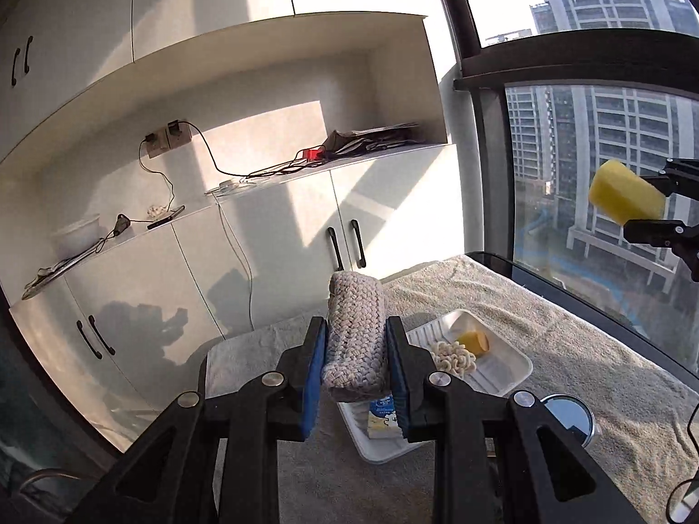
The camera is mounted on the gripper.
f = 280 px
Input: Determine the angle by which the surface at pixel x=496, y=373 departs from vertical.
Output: 88 degrees
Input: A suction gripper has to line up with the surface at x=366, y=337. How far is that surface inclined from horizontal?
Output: 29 degrees
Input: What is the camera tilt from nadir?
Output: 64 degrees
